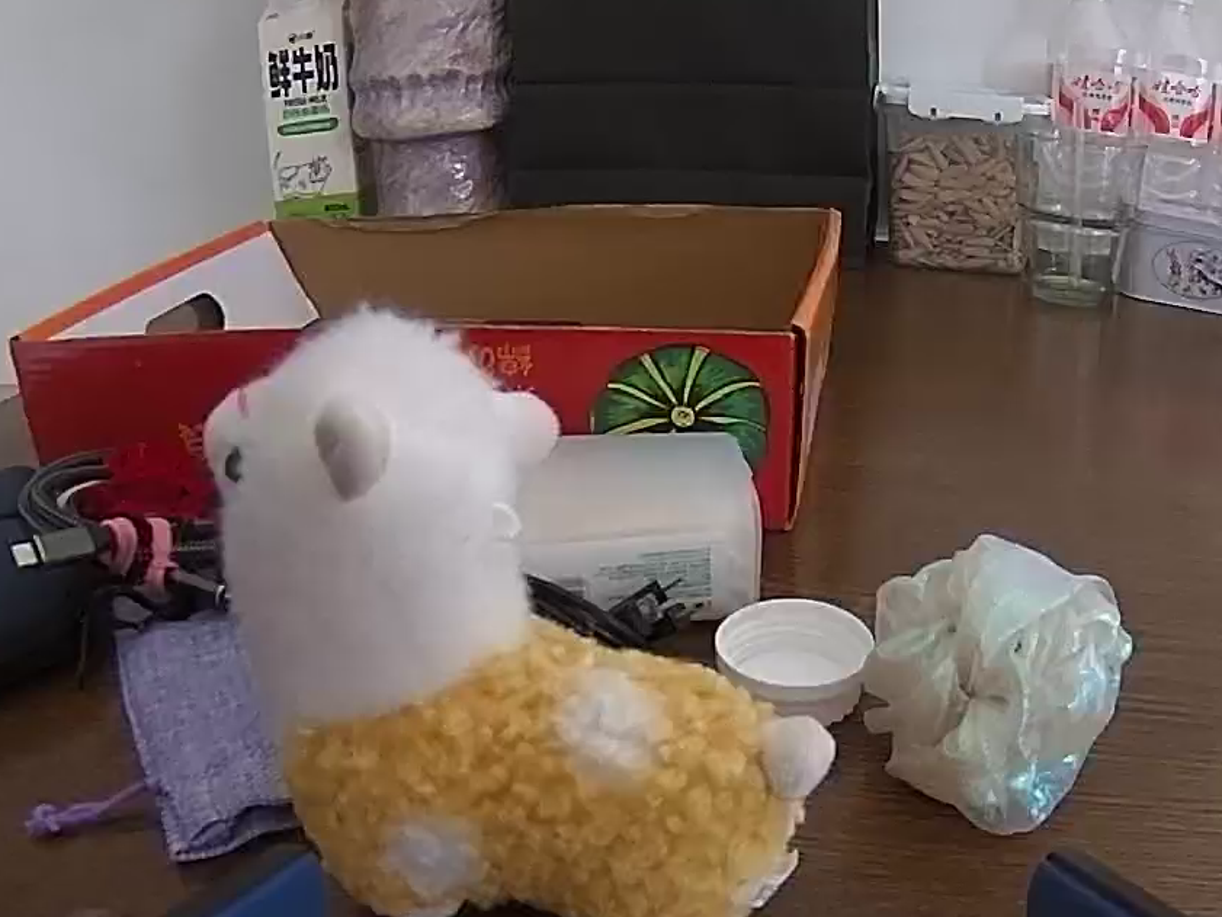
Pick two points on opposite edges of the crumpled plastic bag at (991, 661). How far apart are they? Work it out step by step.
Physical span ≈ 6.1 cm
Opposite edges: (934, 799), (1037, 552)
Span in the image = √((1037 − 934)² + (799 − 552)²) = 268 px
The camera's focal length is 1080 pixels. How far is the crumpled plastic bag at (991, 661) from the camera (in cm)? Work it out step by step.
Distance from the camera = focal length × physical span ÷ span in the image = 1080 × 6.1 ÷ 268 = 24.6 cm
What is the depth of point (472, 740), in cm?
19.2
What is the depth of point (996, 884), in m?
0.229
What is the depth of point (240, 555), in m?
0.188
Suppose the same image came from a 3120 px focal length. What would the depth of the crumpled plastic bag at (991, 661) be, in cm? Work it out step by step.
Distance from the camera = focal length × physical span ÷ span in the image = 3120 × 6.1 ÷ 268 = 71.0 cm
